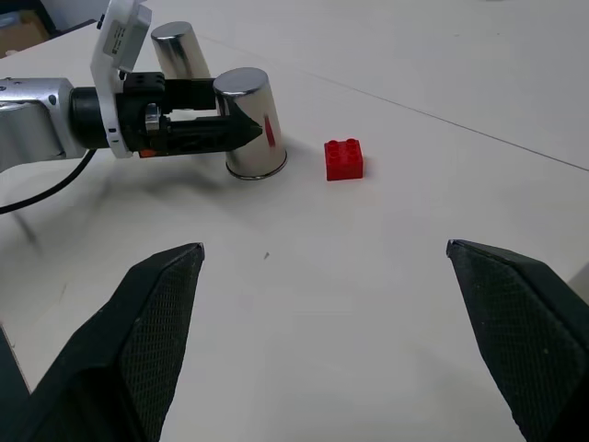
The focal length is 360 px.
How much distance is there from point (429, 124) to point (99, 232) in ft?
1.017

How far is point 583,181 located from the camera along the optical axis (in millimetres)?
271

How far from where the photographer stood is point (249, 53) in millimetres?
499

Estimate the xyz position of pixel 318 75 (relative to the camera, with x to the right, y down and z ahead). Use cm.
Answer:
(3.5, -17.5, 43.4)

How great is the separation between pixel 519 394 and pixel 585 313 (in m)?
0.021

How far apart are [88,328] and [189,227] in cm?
23.3

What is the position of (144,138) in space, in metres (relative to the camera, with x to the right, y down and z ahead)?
(-0.110, -0.062, 0.274)

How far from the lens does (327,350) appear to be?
20.7 centimetres

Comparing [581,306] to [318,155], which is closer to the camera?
[581,306]

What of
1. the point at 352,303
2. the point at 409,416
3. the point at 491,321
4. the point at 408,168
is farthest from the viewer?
the point at 408,168

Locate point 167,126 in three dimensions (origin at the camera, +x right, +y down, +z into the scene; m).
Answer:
(-0.091, -0.070, 0.271)

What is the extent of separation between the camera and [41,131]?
0.874ft

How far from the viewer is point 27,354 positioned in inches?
9.50

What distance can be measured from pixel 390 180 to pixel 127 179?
238 mm

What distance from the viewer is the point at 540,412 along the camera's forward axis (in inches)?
2.60

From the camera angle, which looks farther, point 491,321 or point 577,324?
point 491,321

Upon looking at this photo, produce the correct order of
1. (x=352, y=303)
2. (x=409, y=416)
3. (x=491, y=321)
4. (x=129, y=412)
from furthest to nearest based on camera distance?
(x=352, y=303), (x=409, y=416), (x=491, y=321), (x=129, y=412)

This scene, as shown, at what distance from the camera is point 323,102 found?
1.281 ft

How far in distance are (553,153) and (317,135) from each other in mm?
200

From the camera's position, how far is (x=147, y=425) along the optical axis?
65 mm

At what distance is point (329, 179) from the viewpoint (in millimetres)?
306

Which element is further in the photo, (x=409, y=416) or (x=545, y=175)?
(x=545, y=175)

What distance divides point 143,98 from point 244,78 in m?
0.079
